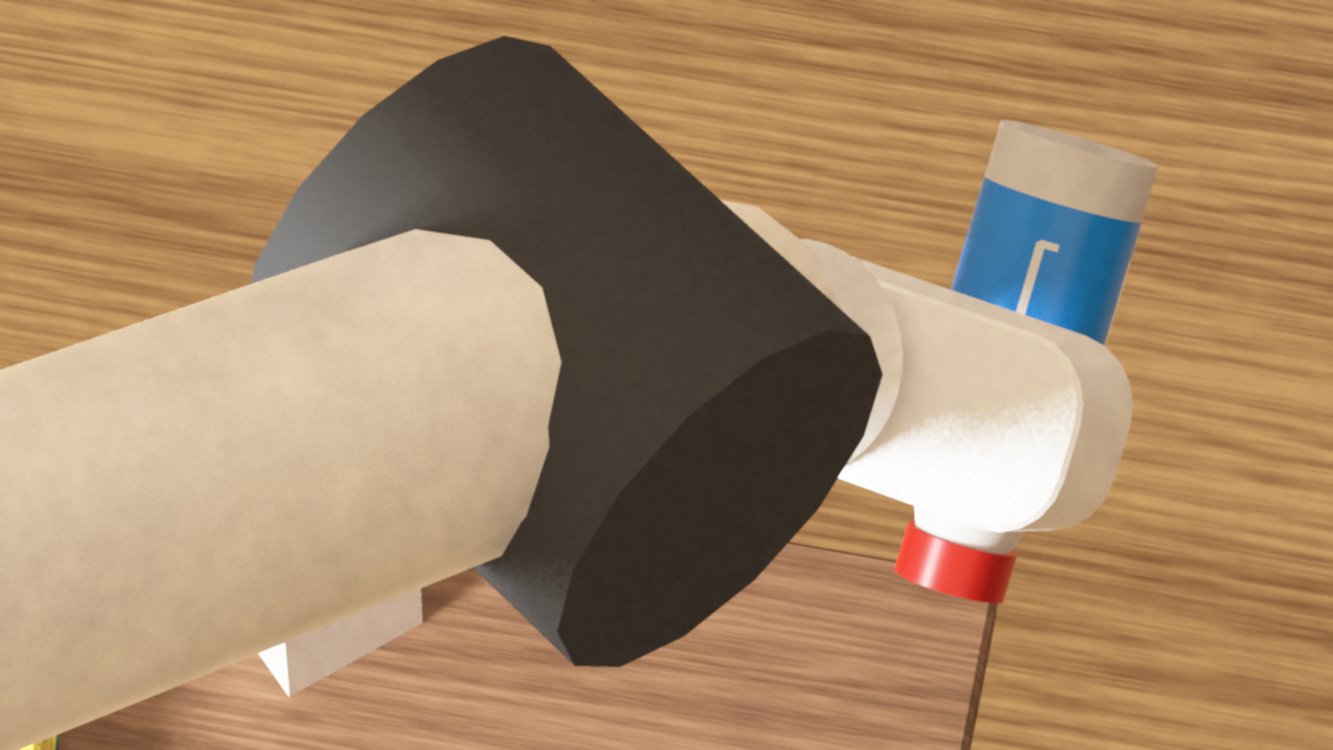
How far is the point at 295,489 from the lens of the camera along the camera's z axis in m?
1.244

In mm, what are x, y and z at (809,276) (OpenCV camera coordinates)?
(33, -23, 1393)

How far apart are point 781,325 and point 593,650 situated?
0.289 feet

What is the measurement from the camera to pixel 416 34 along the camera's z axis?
2904 mm

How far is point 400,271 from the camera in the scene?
1292mm

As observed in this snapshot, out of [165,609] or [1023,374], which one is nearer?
[165,609]

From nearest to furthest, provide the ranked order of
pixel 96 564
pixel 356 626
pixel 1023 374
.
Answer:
1. pixel 96 564
2. pixel 1023 374
3. pixel 356 626

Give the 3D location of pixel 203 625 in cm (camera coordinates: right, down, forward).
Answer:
(-9.5, 5.1, 123.3)

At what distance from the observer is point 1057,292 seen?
155.3cm

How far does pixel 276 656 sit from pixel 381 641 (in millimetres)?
36

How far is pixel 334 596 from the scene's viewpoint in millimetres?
1265

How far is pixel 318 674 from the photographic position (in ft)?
5.912

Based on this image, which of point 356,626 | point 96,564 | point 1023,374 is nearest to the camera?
point 96,564

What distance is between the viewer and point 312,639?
178.3cm

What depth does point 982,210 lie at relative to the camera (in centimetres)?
156.4

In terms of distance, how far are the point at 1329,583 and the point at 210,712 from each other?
1044 millimetres

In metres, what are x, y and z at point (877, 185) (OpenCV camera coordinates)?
(0.100, -0.090, 2.860)

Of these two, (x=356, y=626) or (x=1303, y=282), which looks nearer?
(x=356, y=626)

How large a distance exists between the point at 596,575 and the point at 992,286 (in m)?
0.275

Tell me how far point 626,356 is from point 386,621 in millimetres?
518

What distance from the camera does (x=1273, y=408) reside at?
2.796 metres

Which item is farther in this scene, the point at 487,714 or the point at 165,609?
the point at 487,714

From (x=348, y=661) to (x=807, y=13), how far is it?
114.8cm
